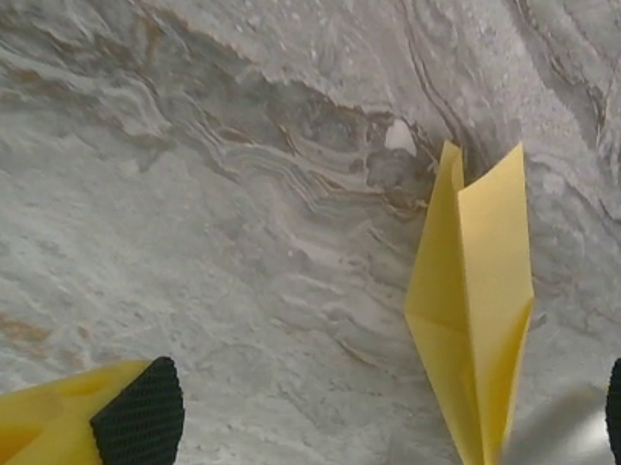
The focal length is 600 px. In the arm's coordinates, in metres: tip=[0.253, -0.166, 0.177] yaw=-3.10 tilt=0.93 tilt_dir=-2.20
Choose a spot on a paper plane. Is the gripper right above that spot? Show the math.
Paper plane: pixel (473, 288)
Where the gripper would land: (107, 341)
Offset right in the picture ≈ 0.166 m
Offset up in the picture ≈ 0.021 m
Picture right, in the arm's axes = (cos(yaw), sin(yaw)) = (cos(-3.10), sin(-3.10)) = (-0.999, -0.042)
Picture up, in the arm's axes = (-sin(yaw), cos(yaw)) = (0.042, -0.999)
Move = offset right × picture right + offset up × picture up = 0.166 × (-0.999, -0.042) + 0.021 × (0.042, -0.999) = (-0.165, -0.028) m
Target = tip + move = (0.253, -0.166) + (-0.165, -0.028) = (0.088, -0.194) m
Distance to move = √((-0.165)² + (-0.028)²) = 0.167 m
Lined up (within 0.02 m)? 0.167 ≥ 0.02, so no
